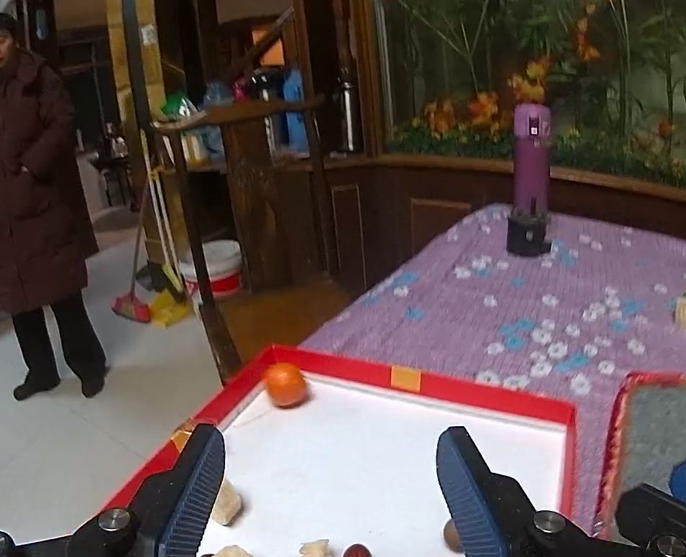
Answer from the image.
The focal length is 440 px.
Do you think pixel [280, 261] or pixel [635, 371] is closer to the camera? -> Pixel [635, 371] is closest.
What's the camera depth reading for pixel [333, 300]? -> Somewhere near 114.1 cm.
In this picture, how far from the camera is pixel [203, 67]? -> Around 201.4 cm.
